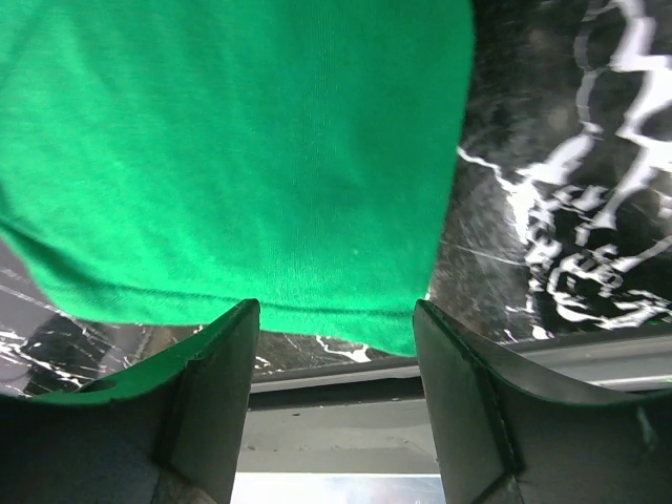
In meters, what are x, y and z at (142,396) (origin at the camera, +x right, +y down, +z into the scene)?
(-0.032, 0.023, 0.066)

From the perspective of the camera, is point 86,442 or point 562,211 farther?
point 562,211

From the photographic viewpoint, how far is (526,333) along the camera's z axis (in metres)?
0.173

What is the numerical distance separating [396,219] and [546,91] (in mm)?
56

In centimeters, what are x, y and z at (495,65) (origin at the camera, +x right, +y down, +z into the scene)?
(3.7, -4.6, 9.8)

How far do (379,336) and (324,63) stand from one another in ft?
0.379

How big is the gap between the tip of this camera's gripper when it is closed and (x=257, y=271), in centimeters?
3.8

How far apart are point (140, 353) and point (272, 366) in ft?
0.270

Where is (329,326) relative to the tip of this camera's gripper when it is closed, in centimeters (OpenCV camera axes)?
(-0.3, 1.1, 3.4)

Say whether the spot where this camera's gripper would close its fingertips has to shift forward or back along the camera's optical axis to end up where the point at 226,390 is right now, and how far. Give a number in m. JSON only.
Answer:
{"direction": "back", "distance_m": 0.043}

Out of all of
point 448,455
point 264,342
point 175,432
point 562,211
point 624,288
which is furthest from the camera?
point 264,342

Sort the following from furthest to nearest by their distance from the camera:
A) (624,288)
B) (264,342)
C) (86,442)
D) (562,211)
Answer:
(264,342) > (624,288) > (562,211) > (86,442)

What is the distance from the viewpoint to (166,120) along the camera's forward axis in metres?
0.120

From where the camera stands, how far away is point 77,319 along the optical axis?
22.3 centimetres

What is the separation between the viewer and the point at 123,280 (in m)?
0.180

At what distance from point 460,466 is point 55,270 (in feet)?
0.575

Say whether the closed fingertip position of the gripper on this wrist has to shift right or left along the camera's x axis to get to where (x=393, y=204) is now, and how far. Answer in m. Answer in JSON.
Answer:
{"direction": "right", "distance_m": 0.019}

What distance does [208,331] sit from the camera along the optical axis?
0.369 ft

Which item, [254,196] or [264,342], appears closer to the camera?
[254,196]

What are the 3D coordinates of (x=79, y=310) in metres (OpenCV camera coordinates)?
(-0.120, 0.025, 0.188)

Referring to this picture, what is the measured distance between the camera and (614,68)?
0.095 m

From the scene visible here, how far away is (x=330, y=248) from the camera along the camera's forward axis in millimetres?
150

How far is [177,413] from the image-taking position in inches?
2.99

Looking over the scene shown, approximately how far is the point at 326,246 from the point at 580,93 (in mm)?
89

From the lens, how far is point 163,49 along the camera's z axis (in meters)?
0.104

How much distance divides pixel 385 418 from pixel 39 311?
0.685 ft
